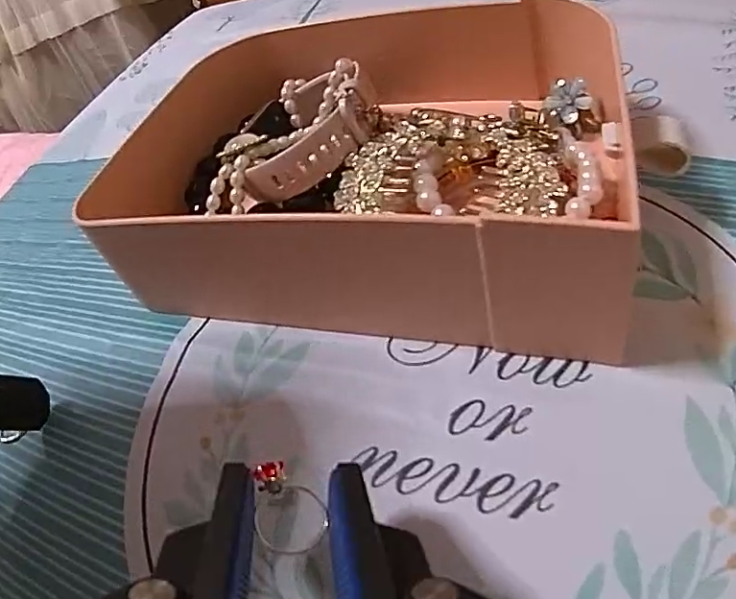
- the red stone at x=287, y=513 vs pixel x=304, y=98 nearer: The red stone at x=287, y=513
- pixel x=642, y=84 distance to camera: 22.8 centimetres
- depth at pixel x=697, y=241: 16.7 centimetres
- deeper object, pixel x=368, y=303 vs pixel x=450, y=174: Pixel x=450, y=174
